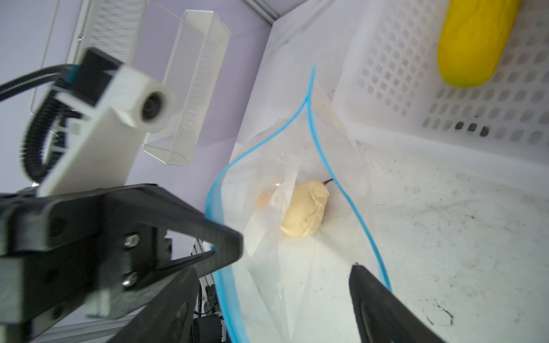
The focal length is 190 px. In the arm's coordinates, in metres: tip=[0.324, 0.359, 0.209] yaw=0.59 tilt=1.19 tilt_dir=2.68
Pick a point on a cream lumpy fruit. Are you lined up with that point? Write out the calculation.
Cream lumpy fruit: pixel (306, 213)
Spot straight below the gripper: (410, 271)
Gap right in the picture: about -0.091 m
Gap up in the picture: about 0.066 m
Picture right, in the arm's axes = (cos(yaw), sin(yaw)) = (cos(0.59), sin(0.59)) = (0.831, 0.556)
Picture up, in the arm's axes = (-sin(yaw), cos(yaw)) = (-0.556, 0.831)
Move = gap right * picture right + gap up * picture up = -0.091 * (0.831, 0.556) + 0.066 * (-0.556, 0.831) = (-0.112, 0.004) m
New position = tip + move = (0.324, 0.359) + (-0.112, 0.004) = (0.212, 0.363) m
Distance to move = sqrt((-0.112)^2 + 0.004^2) = 0.112 m
Lined up (within 0.02 m)? 0.112 >= 0.02, so no
